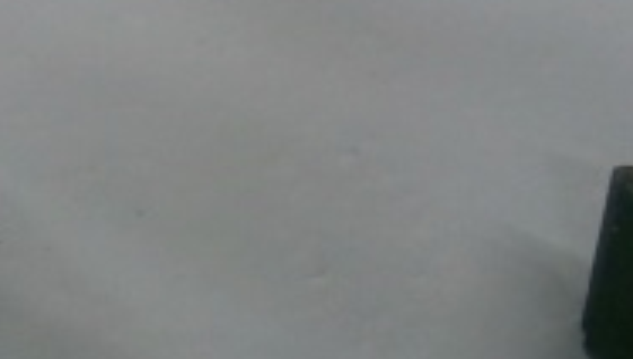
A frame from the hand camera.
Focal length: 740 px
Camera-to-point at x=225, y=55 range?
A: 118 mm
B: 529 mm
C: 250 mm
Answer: A
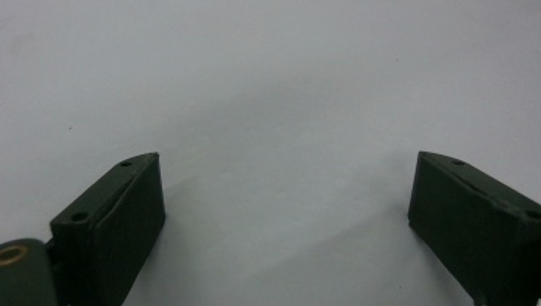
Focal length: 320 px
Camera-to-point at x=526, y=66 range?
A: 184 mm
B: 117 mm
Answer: A
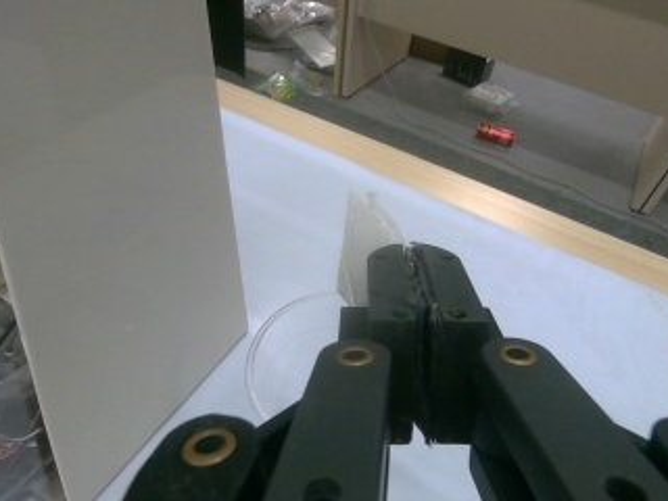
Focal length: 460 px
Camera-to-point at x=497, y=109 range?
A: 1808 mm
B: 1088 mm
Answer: A
